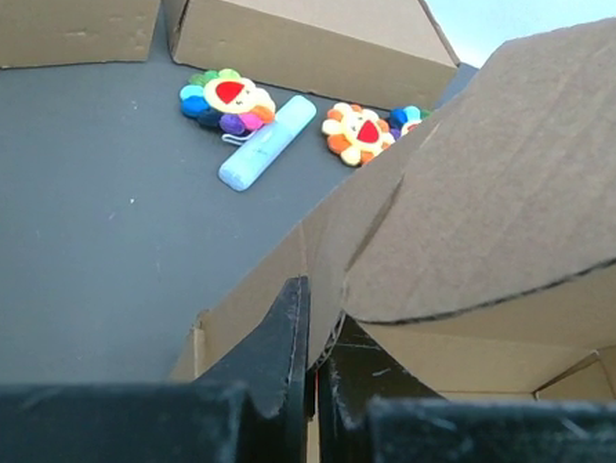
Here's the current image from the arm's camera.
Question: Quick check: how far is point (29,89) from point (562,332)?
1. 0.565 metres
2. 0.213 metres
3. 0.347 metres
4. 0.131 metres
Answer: 3

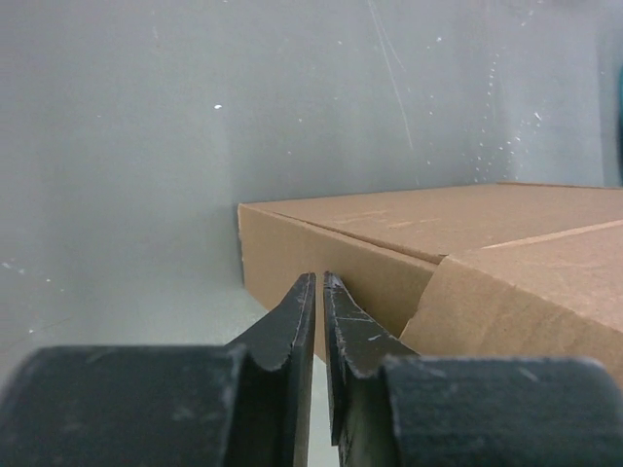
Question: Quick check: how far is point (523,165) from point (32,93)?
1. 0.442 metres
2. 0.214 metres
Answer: 1

